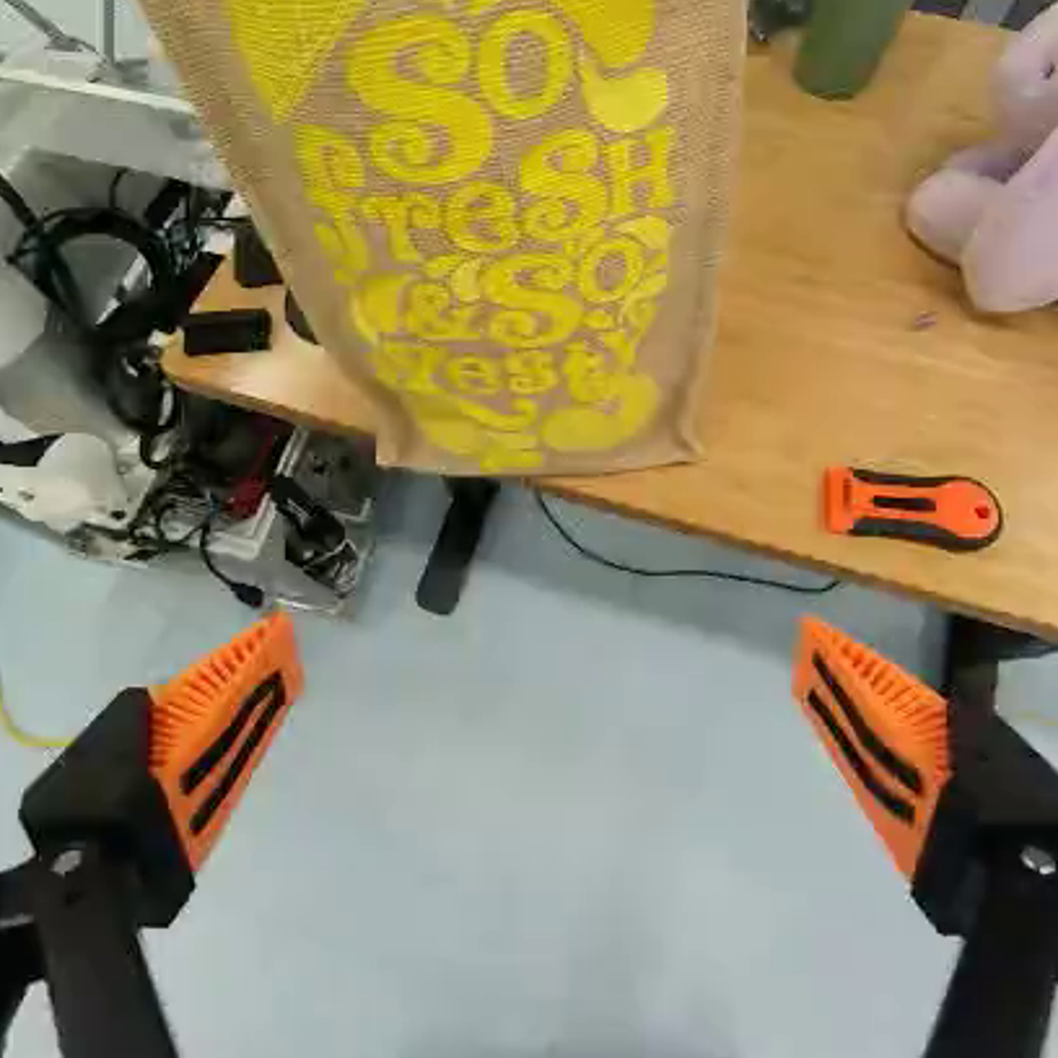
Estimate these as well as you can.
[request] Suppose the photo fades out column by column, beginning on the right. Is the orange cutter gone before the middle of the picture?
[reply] Yes
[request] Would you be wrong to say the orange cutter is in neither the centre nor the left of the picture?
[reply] No
